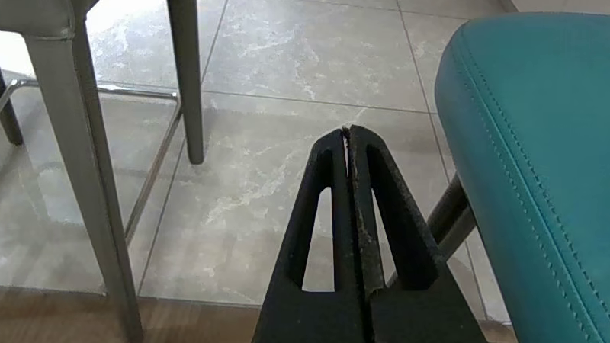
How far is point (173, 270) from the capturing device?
2.911 ft

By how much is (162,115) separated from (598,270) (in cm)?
112.0

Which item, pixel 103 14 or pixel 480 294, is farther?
pixel 103 14

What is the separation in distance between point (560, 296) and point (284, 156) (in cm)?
95.1

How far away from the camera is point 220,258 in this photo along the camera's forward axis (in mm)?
919

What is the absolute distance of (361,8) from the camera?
69.01 inches

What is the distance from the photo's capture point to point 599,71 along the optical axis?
0.967 feet

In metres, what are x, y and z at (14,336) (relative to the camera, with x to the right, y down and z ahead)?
(-0.451, 0.257, 0.771)

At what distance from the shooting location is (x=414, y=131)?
4.134 feet

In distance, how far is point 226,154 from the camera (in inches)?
44.28

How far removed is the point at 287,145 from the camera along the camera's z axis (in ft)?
3.838

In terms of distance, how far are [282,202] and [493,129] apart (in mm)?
781

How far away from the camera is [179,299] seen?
0.849 metres

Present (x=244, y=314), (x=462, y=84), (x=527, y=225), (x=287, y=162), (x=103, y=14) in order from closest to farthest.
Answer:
1. (x=527, y=225)
2. (x=462, y=84)
3. (x=244, y=314)
4. (x=287, y=162)
5. (x=103, y=14)

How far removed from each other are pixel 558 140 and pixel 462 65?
101 mm

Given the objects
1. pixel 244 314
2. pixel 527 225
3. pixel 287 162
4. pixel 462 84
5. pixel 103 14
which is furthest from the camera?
pixel 103 14

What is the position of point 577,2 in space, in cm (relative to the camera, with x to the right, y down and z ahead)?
(72.3, -44.7, 126.2)

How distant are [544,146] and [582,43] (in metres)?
0.121

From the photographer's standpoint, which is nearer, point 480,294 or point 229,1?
point 480,294

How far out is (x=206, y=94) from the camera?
4.191 ft

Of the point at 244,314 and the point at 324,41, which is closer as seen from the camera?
the point at 244,314

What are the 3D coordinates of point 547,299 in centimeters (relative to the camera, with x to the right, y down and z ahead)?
(10.5, 5.5, 21.0)

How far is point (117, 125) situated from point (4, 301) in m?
0.473
